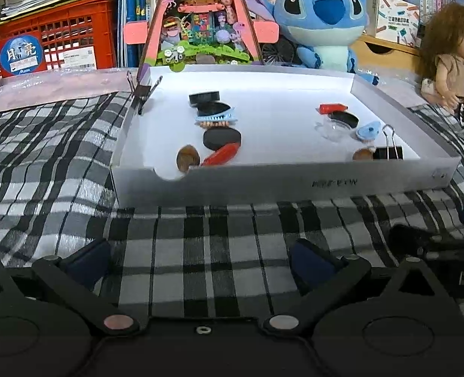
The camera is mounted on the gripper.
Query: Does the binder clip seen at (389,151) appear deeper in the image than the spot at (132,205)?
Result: yes
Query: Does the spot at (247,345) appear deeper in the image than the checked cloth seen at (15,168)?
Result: no
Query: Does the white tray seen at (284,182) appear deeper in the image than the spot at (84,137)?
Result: no
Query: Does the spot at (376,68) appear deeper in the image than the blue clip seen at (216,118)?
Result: yes
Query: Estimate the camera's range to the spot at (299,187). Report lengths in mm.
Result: roughly 187 mm
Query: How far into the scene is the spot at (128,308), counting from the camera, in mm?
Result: roughly 126 mm
